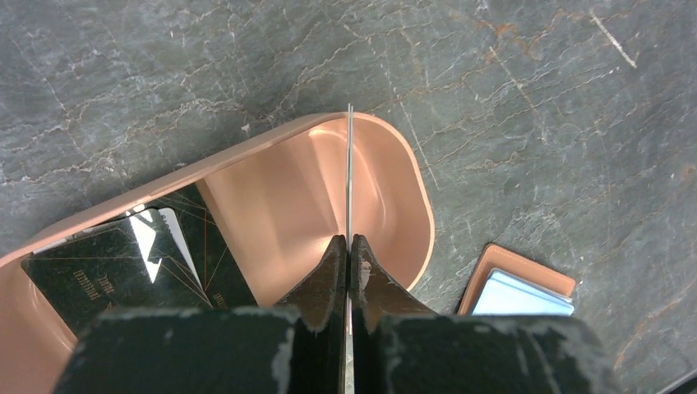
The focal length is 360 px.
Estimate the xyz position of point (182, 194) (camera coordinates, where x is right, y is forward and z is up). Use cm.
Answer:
(-7.7, 15.8, 0.1)

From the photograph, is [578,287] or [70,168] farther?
[578,287]

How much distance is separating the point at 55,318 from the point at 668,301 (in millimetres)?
517

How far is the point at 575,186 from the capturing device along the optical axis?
27.9 centimetres

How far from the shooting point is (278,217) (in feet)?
0.619

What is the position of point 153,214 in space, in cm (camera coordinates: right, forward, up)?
(-8.7, 15.4, -0.7)

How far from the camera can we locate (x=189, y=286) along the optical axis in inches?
6.59

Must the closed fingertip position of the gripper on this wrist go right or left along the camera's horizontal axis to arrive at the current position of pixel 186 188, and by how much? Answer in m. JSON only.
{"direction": "left", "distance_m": 0.073}

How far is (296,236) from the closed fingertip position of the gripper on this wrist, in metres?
0.055

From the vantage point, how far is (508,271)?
263 mm

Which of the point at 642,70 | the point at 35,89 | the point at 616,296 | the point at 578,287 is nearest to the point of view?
the point at 35,89

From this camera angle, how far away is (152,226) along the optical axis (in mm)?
155

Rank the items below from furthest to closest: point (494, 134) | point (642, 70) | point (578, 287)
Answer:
point (578, 287)
point (642, 70)
point (494, 134)

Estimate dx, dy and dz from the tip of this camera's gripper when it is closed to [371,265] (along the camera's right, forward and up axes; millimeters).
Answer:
(7, -44, -1)

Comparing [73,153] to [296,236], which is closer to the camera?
[73,153]

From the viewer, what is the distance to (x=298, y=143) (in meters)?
0.184

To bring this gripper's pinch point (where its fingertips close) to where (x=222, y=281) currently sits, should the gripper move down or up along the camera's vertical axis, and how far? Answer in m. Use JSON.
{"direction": "down", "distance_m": 0.023}

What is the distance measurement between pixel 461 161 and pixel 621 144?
15.9cm

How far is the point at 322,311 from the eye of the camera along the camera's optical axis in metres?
0.073

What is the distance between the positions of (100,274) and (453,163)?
0.198 meters

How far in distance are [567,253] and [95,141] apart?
33.0 cm

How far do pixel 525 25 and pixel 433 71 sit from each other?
2.93 inches

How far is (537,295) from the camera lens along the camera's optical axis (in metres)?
0.265

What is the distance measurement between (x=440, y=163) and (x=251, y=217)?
121 mm

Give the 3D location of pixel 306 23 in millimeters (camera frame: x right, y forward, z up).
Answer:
(-24, 177, 88)

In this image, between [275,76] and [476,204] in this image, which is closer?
[275,76]

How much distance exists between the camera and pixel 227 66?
0.169 metres
